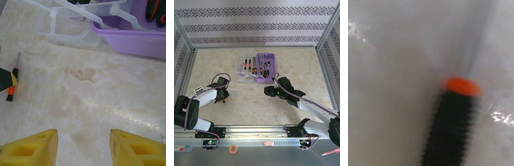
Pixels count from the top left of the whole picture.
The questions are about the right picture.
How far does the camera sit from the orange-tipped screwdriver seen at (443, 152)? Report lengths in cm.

~7.5 centimetres

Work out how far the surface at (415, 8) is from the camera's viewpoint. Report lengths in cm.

~8.4 centimetres

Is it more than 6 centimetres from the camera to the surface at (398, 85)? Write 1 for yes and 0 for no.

1

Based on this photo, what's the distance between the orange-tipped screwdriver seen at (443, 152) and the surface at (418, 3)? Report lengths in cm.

~4.6 centimetres

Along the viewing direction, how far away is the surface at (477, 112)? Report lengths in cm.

~8.9 centimetres

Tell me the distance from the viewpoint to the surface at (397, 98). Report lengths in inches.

~3.4 inches

